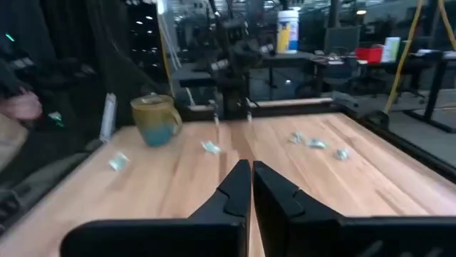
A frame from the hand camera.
the mug at pixel x=157, y=118 width (real): 10 cm.
